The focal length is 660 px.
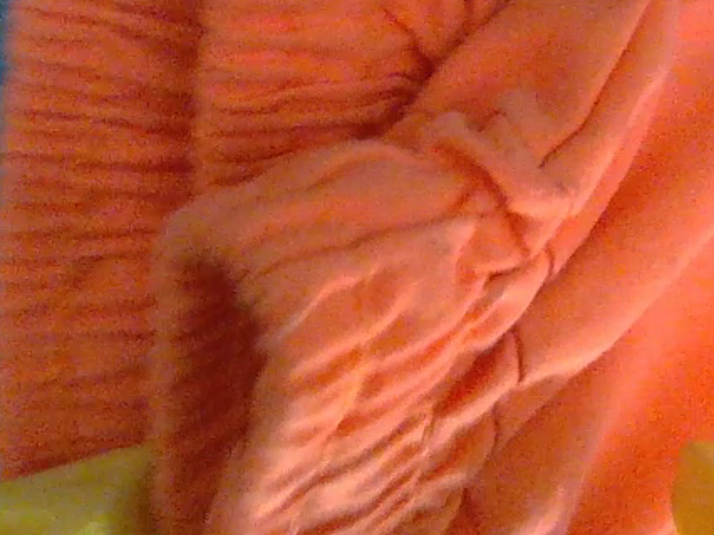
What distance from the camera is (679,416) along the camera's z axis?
4.39 inches

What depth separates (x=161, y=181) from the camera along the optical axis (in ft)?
0.289

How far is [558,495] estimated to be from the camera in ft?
0.312

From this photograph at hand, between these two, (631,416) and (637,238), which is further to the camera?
(631,416)

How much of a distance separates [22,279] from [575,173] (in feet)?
0.232

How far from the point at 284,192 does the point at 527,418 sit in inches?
2.04

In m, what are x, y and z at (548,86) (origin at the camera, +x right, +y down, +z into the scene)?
(0.023, -0.021, 0.074)

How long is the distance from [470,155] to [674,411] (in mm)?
71

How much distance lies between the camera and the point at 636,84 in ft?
0.248

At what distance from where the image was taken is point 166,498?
0.244 ft

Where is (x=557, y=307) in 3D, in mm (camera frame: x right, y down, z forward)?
(26, 5, 84)

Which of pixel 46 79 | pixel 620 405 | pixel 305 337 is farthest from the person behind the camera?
pixel 620 405

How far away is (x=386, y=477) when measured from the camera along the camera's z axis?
3.04 inches

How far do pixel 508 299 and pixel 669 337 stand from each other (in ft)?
0.160

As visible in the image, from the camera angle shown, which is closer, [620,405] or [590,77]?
[590,77]

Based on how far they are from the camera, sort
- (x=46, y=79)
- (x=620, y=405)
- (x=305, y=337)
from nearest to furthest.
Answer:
1. (x=305, y=337)
2. (x=46, y=79)
3. (x=620, y=405)

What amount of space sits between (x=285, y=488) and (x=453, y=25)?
0.196 ft

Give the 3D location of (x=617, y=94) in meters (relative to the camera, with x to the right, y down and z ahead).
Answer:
(0.031, -0.021, 0.075)

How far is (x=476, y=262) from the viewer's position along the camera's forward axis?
0.071m

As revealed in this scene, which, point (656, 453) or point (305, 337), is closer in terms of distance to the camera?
point (305, 337)

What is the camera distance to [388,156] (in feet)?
0.229

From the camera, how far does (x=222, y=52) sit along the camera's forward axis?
0.235ft

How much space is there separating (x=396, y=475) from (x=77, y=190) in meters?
0.054
